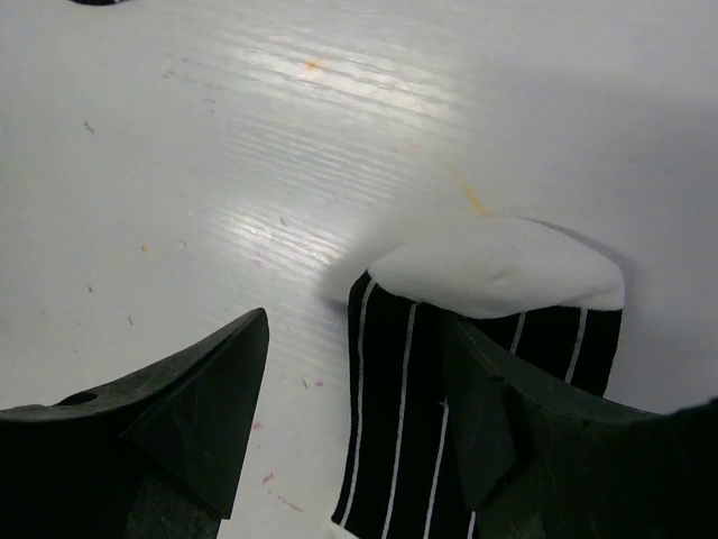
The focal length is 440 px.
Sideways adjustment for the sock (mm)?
right by 58 millimetres
